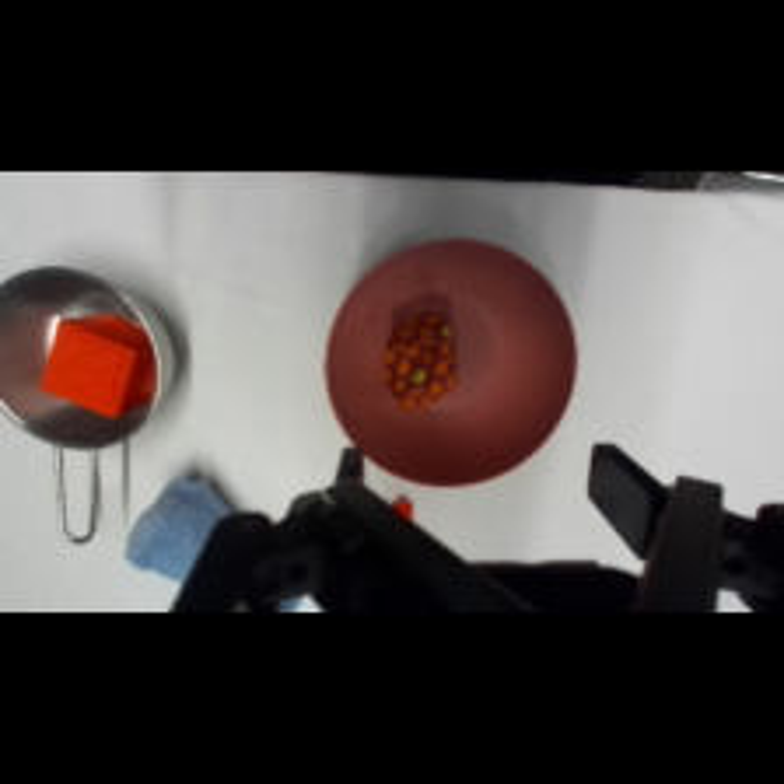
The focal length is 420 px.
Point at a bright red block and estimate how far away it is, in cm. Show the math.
Location: (92, 365)
Endpoints: (88, 411), (118, 321)
Size in pixels = √((118 − 88)² + (411 − 321)²) = 95 px
Physical size ≈ 7.1 cm
Depth = focal length × physical size ÷ size in pixels = 420 × 7.1 ÷ 95 = 31.4 cm
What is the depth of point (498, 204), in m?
0.325
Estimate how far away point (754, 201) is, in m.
0.325
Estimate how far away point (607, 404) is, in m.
0.362
